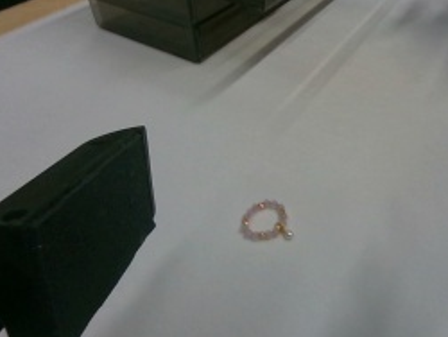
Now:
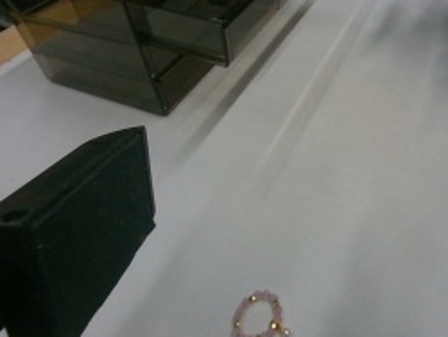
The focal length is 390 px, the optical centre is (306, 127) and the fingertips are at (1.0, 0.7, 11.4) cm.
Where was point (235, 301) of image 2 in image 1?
[246, 204]
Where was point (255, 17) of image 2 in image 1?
out of view
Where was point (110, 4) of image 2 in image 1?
out of view
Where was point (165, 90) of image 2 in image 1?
[202, 40]
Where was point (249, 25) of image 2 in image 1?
out of view
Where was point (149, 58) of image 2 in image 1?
[194, 5]
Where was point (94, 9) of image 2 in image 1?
out of view
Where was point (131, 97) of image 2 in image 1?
[171, 44]
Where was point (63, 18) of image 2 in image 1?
out of view
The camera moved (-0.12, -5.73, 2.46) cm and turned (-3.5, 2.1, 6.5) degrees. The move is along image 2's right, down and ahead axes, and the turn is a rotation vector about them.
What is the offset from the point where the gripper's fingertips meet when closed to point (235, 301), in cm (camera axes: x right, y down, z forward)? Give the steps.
Match in image 1: (246, 204)
Lens distortion: small
With the camera's turn undone = (246, 204) rotated by (3.5, -2.1, -6.5) degrees = (240, 187)
Shift in y = 187 - 301 = -114 px
Pixels from centre = 187 - 127 = 60 px
Depth = (focal length * move down - pixels from centre * move ahead) / shift = (390 * (-5.73) - 60 * 2.46) / (-114) = (-2234.7 - 147.6) / (-114) = -2382.3 / (-114) = 20.9 cm
Right of the camera = (x - centre x) * depth / focal length = (235 - 306) * 20.9 / 390 = -3.8 cm
Down from the camera = (y - centre y) * depth / focal length = (301 - 127) * 20.9 / 390 = 9.3 cm
From the fingertips = (right, down, depth) - fingertips = (-3.8, 9.3, 20.9) - (1.0, 0.7, 11.4) = (-4.8, 8.6, 9.5) cm
Would the fingertips close on that exact spot? no
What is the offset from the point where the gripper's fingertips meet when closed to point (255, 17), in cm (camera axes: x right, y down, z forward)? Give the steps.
Match in image 1: out of view, so can't triangulate
Estimated depth: about 27.0 cm
Right of the camera = (x - centre x) * depth / focal length = (255 - 306) * 27.0 / 390 = -3.5 cm
Down from the camera = (y - centre y) * depth / focal length = (17 - 127) * 27.0 / 390 = -7.6 cm
From the fingertips = (right, down, depth) - fingertips = (-3.5, -7.6, 27.0) - (1.0, 0.7, 11.4) = (-4.5, -8.3, 15.6) cm
Would the fingertips close on that exact spot? no
